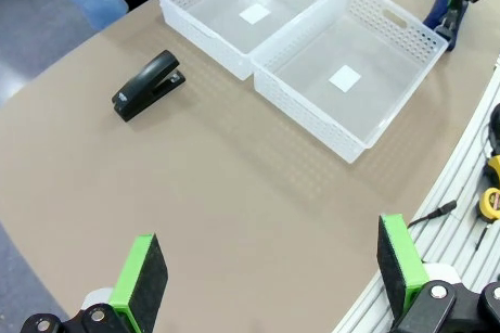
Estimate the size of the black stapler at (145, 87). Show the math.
Actual size ≈ 11.7 cm
Edges: (115, 110), (178, 63)
Size in pixels = √((178 − 115)² + (110 − 63)²) = 79 px
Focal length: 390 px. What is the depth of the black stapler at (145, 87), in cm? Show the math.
Depth = focal length × actual size / size in pixels = 390 × 11.7 / 79 = 57.8 cm
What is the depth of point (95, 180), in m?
0.53
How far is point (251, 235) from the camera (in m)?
0.50
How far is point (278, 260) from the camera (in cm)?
48.7
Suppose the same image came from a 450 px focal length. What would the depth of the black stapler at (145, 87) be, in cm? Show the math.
Depth = focal length × actual size / size in pixels = 450 × 11.7 / 79 = 66.6 cm
